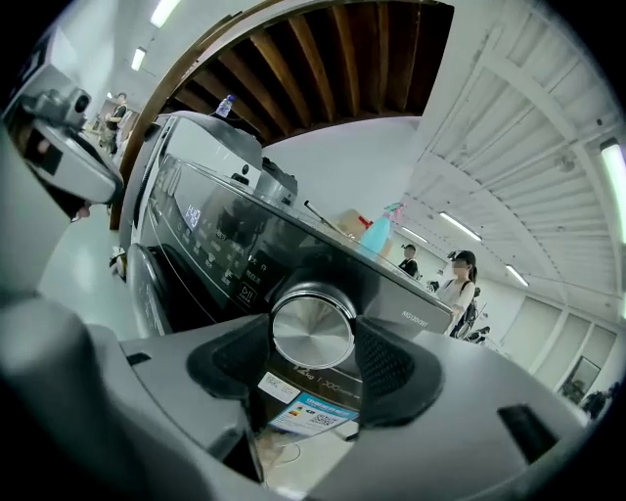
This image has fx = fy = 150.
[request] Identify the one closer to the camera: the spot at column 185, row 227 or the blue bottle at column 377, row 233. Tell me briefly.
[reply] It's the spot at column 185, row 227.
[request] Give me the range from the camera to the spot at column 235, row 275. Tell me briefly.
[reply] Roughly 12.3 centimeters.
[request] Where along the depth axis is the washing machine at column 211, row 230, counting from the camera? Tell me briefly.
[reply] About 13.2 centimeters.
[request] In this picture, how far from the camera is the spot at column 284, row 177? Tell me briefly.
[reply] Looks like 120.4 centimeters.
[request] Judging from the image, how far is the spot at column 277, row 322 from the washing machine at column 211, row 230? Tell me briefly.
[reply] roughly 11.0 centimeters
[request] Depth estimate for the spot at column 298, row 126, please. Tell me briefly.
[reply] 152.7 centimeters, roughly.
